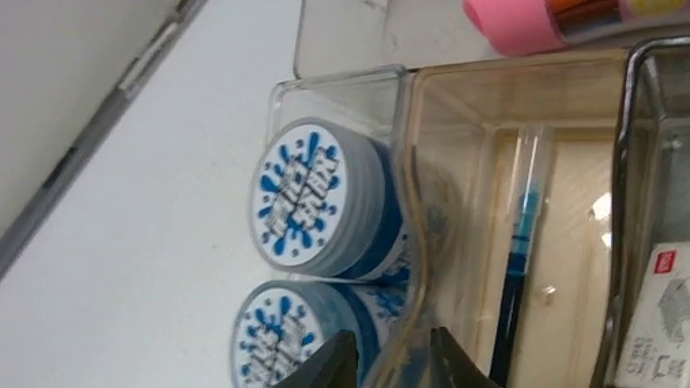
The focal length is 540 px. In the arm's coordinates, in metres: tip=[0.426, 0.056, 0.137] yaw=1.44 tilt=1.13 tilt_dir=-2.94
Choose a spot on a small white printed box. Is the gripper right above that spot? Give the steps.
Small white printed box: at (682, 315)
Where the gripper would land: (540, 343)
Gap right in the picture ≈ 0.063 m
Gap up in the picture ≈ 0.007 m
Picture right, in the arm's axes = (cos(yaw), sin(yaw)) = (cos(1.44), sin(1.44)) = (0.130, 0.991)
Picture up, in the arm's axes = (-sin(yaw), cos(yaw)) = (-0.991, 0.130)
Move = gap right × picture right + gap up × picture up = 0.063 × (0.130, 0.991) + 0.007 × (-0.991, 0.130) = (0.001, 0.063) m
Goal = tip + move = (0.426, 0.056) + (0.001, 0.063) = (0.427, 0.119) m
Distance to move = √(0.001² + 0.063²) = 0.063 m
Lined up (within 0.02 m)? 0.063 ≥ 0.02, so no
